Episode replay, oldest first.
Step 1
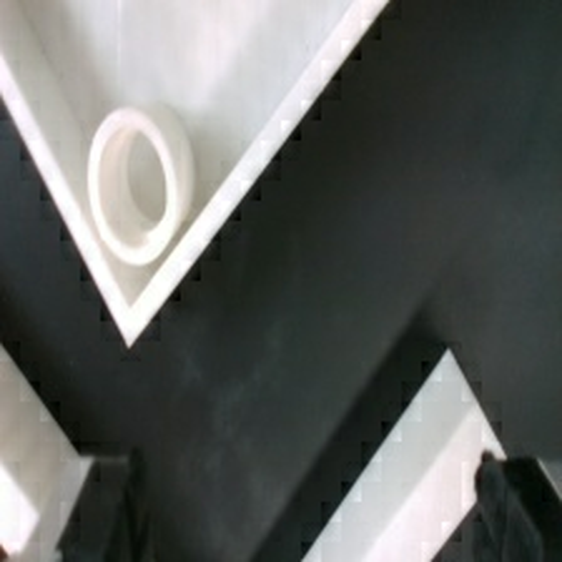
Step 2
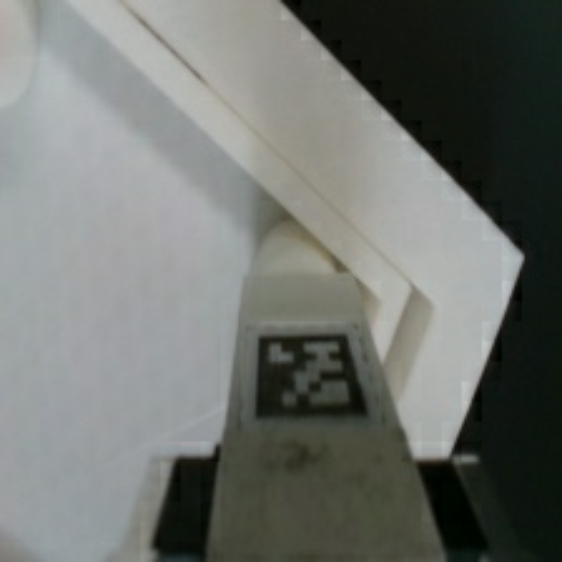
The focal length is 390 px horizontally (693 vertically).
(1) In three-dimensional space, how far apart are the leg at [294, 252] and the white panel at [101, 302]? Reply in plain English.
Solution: Roughly 2.9 in in a straight line.
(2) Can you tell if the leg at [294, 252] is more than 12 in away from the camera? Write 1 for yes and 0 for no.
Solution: 0
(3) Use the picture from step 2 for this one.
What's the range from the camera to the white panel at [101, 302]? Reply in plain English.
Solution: Roughly 5.7 in from the viewpoint.
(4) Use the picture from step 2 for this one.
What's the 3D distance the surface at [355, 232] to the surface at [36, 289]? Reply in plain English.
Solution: Around 4.5 in, point to point.
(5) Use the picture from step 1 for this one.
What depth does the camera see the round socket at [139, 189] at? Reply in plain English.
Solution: Depth: 6.7 in.
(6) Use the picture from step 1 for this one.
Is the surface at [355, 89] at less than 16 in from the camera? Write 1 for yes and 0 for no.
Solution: 1
